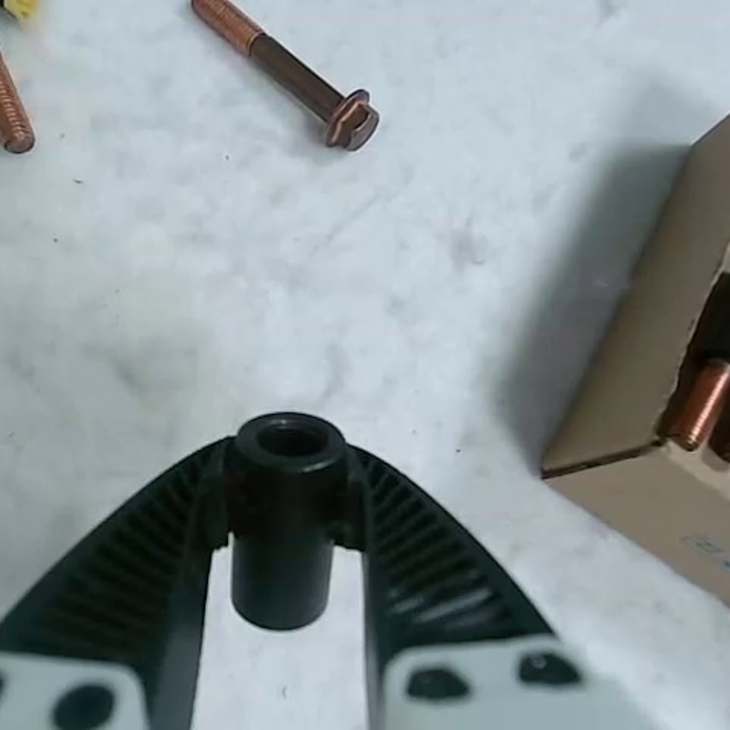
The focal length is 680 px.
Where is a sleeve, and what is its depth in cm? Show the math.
Position in the image: (282, 533)
Edges: (293, 414), (293, 628)
Span in the image = 628 - 414 = 214 px
Physical span ≈ 4.1 cm
Distance from the camera = focal length × physical span / span in the image = 680 × 4.1 / 214 = 13.0 cm
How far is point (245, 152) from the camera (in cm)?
21.0
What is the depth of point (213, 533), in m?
0.116
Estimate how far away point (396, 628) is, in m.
0.086
